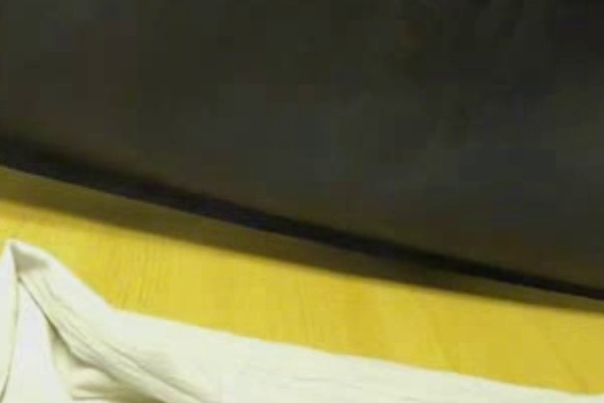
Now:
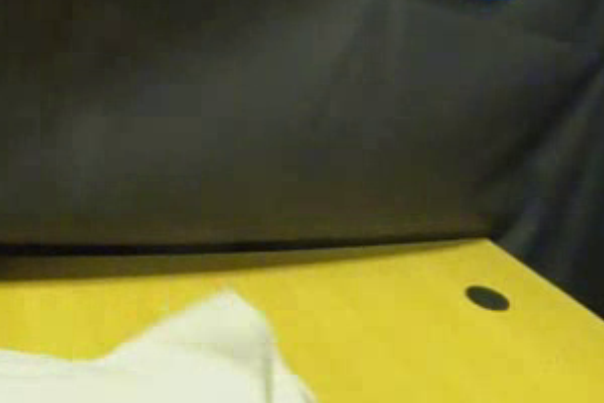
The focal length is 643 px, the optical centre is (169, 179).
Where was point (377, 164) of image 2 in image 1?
out of view
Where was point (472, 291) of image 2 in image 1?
out of view
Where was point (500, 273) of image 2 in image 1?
out of view
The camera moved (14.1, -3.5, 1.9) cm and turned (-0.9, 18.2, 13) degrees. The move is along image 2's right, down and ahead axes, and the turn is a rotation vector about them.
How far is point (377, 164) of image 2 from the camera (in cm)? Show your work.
Match in image 1: out of view, so can't triangulate
Depth by eye ~ 58.8 cm
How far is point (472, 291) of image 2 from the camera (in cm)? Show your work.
Match in image 1: out of view, so can't triangulate
Depth by eye ~ 64.4 cm
